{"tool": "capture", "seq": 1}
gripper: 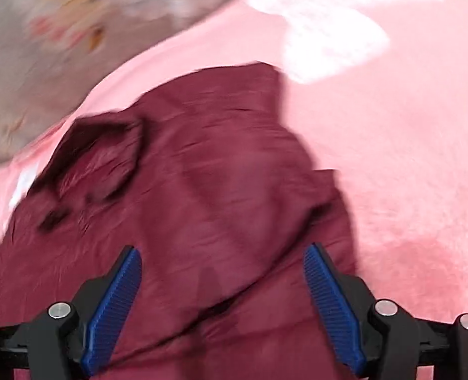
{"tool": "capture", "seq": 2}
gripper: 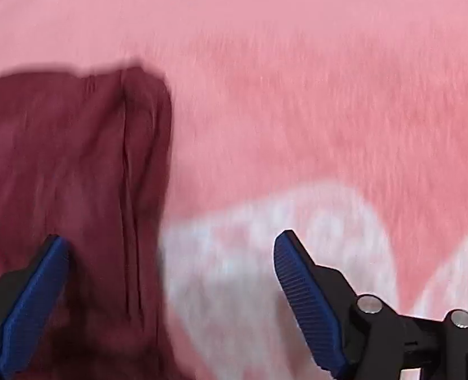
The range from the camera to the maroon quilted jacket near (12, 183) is 14.5cm.
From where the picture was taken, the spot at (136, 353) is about 12.9cm away.
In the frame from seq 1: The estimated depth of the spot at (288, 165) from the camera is 18.4cm.
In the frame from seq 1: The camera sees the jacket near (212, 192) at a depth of 20.5cm.
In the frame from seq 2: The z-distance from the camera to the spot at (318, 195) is 17.5cm.
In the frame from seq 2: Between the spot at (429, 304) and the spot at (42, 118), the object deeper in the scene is the spot at (42, 118).
